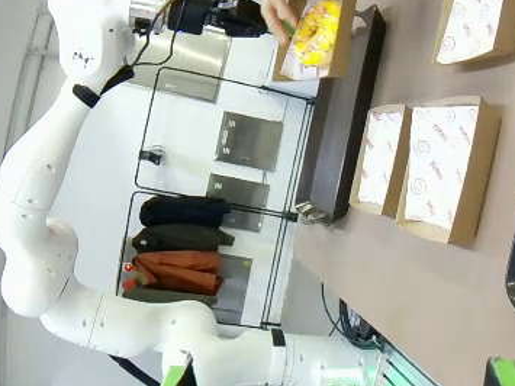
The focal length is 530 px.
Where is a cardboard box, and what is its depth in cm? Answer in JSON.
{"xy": [396, 157], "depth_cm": 63.7}
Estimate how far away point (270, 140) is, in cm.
426.9
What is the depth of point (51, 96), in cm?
364.8
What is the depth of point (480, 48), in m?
0.502
